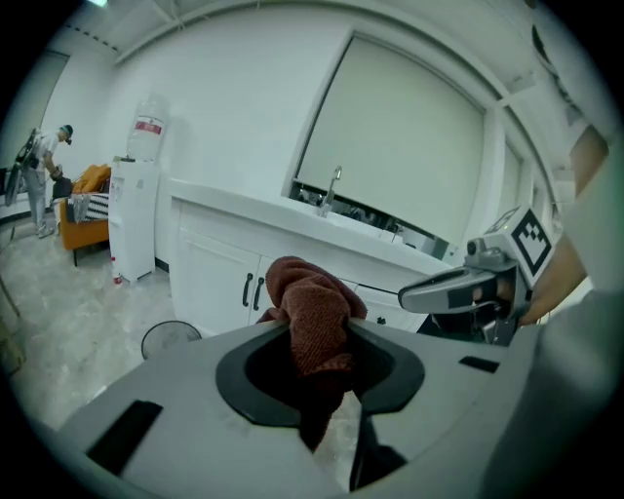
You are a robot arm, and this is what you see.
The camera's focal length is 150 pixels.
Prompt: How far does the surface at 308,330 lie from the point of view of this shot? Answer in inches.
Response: About 3.0 in.

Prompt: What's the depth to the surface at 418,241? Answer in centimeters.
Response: Its depth is about 122.1 cm.

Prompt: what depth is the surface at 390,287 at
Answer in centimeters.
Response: About 42.1 cm from the camera.

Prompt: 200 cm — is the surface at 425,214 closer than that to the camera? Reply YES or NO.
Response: YES

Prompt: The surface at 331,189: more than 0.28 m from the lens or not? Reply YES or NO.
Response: YES

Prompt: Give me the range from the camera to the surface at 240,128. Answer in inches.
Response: Close to 27.0 in.

